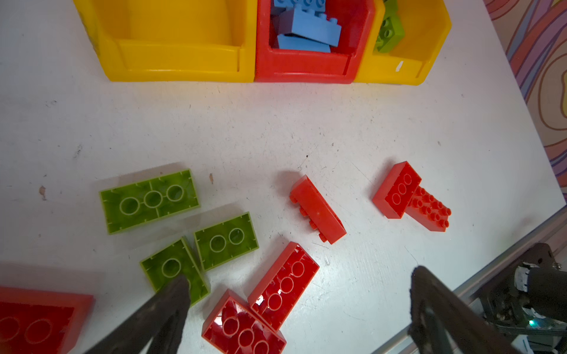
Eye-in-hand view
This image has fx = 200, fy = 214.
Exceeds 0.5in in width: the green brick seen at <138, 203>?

yes

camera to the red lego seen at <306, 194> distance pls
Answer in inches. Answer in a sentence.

The z-distance from the camera to the red lego seen at <306, 194> is 7.5in.

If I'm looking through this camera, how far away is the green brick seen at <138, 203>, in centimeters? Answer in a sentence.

From where the picture was taken, the green brick seen at <138, 203> is about 15.4cm away.

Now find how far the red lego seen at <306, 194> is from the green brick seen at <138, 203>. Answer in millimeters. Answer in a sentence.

The distance of the green brick seen at <138, 203> from the red lego seen at <306, 194> is about 139mm.

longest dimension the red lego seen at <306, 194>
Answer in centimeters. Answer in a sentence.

Along its longest axis, the red lego seen at <306, 194> measures 6.6cm.

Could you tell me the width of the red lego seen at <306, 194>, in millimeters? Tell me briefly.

For the red lego seen at <306, 194>, the width is 21mm.

